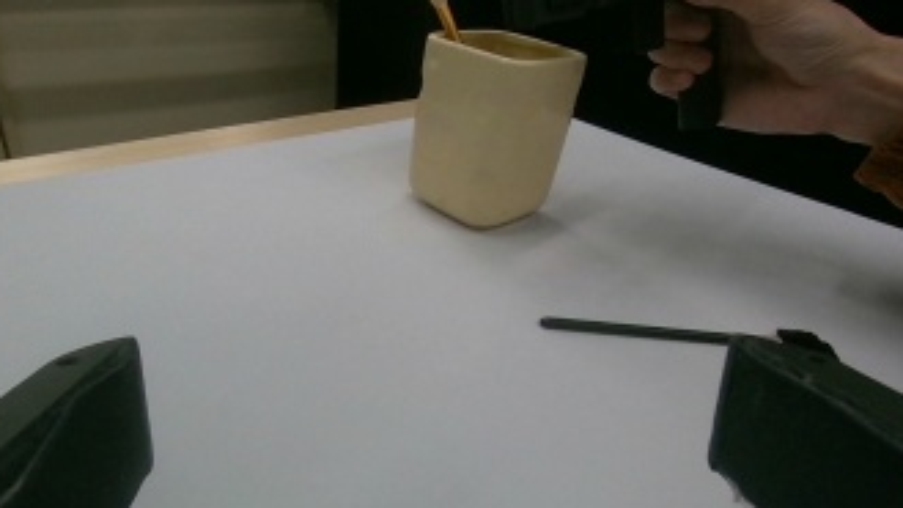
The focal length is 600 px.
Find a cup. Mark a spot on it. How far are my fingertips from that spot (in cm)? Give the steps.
Where the fingertips would meet: at (421, 358), depth ≈ 11.4 cm
Cup: at (495, 130), depth ≈ 35.9 cm
Forward = object depth - fingertip depth = 35.9 - 11.4 = 24.5 cm
Right of the fingertips ≈ 6.6 cm
Down from the fingertips ≈ -12.1 cm
Distance = √(forward² + right² + down²) = √(24.5² + 6.6² + (-12.1)²) = 28.1 cm
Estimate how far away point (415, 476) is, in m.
0.23
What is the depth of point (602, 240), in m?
0.41
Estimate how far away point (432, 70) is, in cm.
37.3
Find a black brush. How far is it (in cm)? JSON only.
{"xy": [646, 330], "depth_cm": 31.8}
